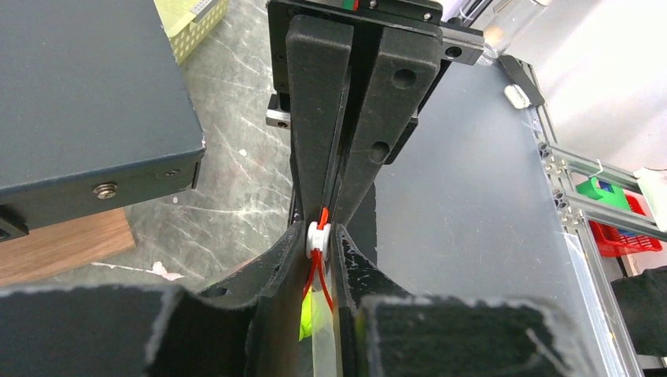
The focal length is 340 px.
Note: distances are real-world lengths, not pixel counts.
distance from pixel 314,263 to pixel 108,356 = 12 cm
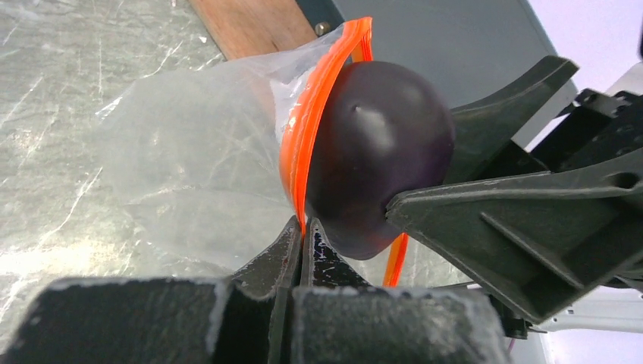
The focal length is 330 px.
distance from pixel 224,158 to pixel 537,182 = 43 cm
